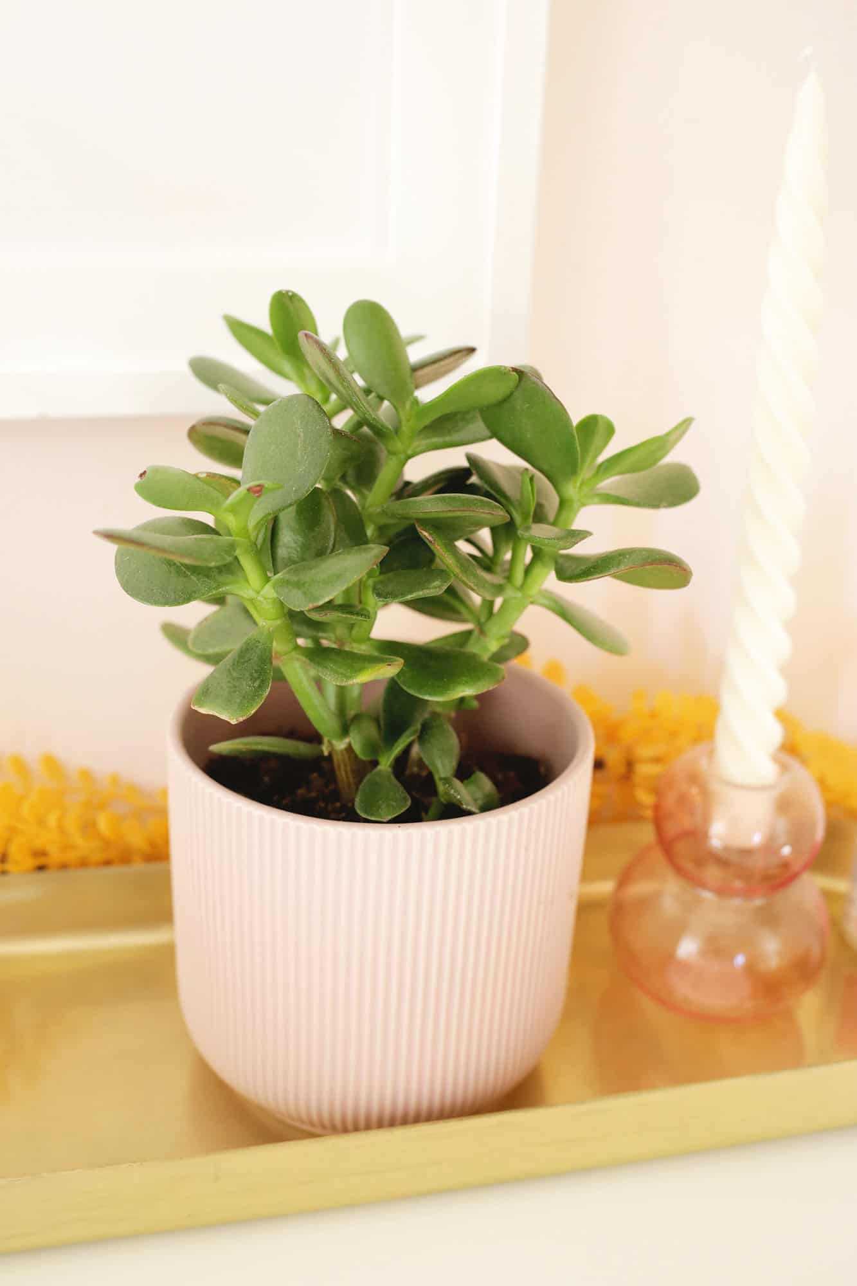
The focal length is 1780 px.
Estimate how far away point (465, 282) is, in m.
0.62
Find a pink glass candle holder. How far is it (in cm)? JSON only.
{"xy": [724, 894], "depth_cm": 64.0}
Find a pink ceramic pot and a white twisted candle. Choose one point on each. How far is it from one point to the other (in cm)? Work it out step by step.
Pink ceramic pot: at (377, 928), depth ≈ 51.5 cm
White twisted candle: at (776, 461), depth ≈ 58.8 cm
Offset across the image ≈ 19.2 cm
Depth offset = 58.8 − 51.5 = 7.3 cm
Distance = √(offset across the image² + depth offset²) = √(19.2² + 7.3²) = 20.5 cm
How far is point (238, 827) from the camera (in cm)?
51.4
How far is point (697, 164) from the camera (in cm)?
64.8
